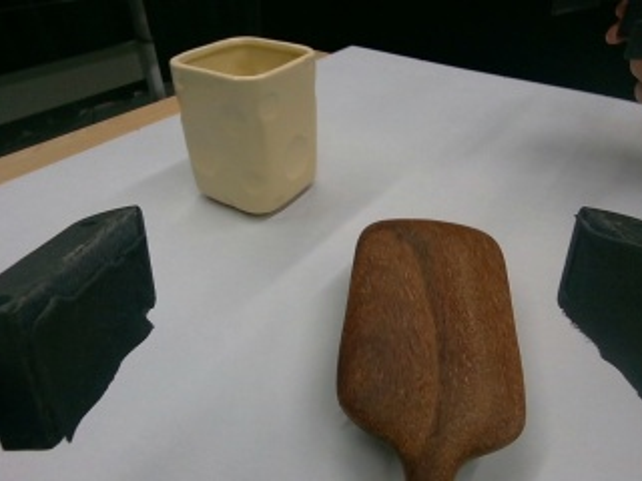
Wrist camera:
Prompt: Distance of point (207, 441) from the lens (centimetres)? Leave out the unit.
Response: 19.9

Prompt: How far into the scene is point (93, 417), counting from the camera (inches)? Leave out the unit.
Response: 8.2

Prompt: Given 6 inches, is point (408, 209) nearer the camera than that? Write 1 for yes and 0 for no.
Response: 0

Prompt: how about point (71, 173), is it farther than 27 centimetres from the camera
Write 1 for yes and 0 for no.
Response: 1

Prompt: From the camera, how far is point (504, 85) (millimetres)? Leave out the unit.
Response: 558

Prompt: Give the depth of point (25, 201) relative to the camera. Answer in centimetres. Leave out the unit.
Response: 35.8

